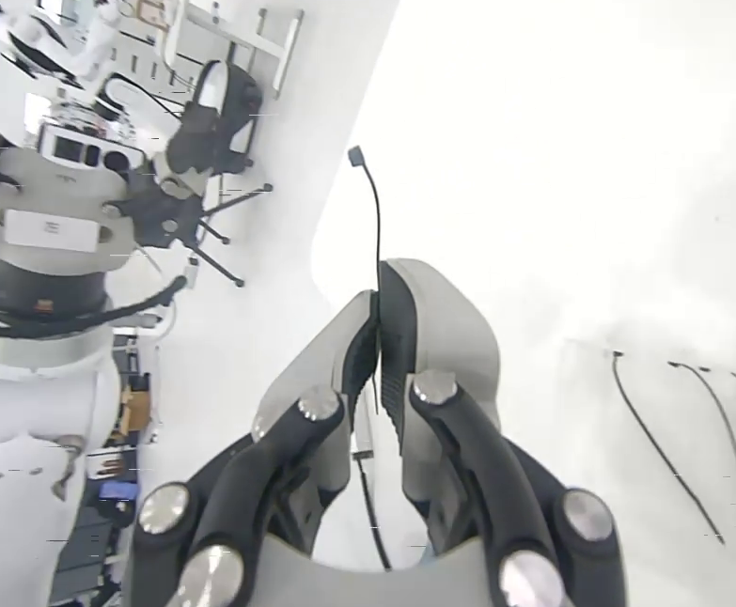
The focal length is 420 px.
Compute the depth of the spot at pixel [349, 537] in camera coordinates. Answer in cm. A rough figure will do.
153 centimetres

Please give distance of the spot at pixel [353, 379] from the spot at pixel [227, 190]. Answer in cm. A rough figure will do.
321 centimetres

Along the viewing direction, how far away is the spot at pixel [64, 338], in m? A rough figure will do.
0.27 metres

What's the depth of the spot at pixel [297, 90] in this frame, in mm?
2251 millimetres

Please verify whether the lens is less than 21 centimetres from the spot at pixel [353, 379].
yes

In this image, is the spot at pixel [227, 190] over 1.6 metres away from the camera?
yes

